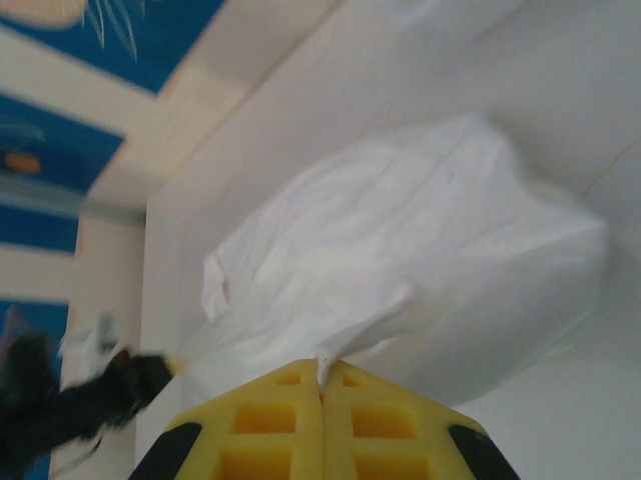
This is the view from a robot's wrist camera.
Q: Estimate how far from the lens the surface at (452,123) is. Use meters. Number only.
A: 0.377
Q: Camera-to-t-shirt located at (401,240) range (meters)? Number only.
A: 0.381
Q: For this image, is the surface at (260,21) less than 1.3 metres away from the camera? Return a boolean.
A: True
Q: For this photo, is the surface at (74,403) or the surface at (64,23) closer to the camera?
A: surface at (74,403)
Q: As seen in the photo, which lies farther from the camera: the surface at (256,58) or the surface at (509,261)?
A: surface at (256,58)
Q: What distance separates the surface at (508,202) from the camera (meters)? Number only.
A: 0.299
